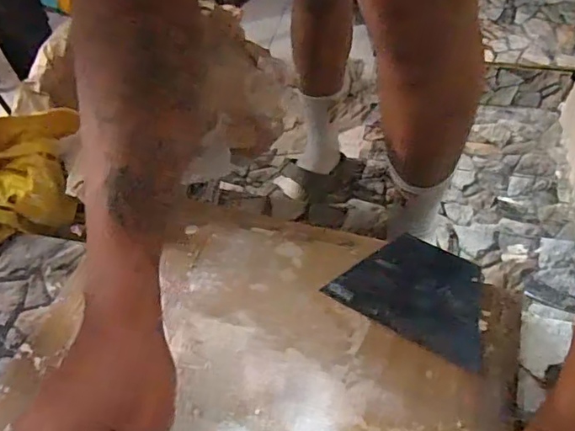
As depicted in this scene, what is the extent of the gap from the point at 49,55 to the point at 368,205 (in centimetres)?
63.3

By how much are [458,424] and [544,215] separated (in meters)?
0.748

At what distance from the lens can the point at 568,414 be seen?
12.03 inches

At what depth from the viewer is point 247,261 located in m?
0.475

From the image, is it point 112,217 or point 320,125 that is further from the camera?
point 320,125

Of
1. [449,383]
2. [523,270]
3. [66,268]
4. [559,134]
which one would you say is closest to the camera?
[449,383]

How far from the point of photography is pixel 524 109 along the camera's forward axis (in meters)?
1.212

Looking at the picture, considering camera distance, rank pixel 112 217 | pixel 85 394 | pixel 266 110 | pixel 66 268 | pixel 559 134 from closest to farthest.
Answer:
pixel 85 394 < pixel 112 217 < pixel 66 268 < pixel 266 110 < pixel 559 134

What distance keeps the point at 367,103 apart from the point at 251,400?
1209 mm

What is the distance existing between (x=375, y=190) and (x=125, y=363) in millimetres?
854

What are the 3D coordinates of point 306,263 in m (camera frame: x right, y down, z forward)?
(0.018, 0.045, 0.472)

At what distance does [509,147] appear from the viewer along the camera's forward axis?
113.3 cm

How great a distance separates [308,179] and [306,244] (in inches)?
21.27

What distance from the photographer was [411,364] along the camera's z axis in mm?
406

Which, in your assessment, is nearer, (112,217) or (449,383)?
(112,217)

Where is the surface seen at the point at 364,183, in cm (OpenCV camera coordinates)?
(17.1, -7.1, 110.2)

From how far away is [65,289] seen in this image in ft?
1.551

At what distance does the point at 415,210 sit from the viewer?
0.663 metres

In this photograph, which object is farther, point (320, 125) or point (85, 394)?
point (320, 125)

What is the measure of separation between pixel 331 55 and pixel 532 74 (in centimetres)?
58.4

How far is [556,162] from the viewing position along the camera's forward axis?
3.578 ft

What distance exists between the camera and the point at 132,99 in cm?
34.1

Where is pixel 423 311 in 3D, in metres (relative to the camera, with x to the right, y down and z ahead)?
(0.120, 0.084, 0.437)
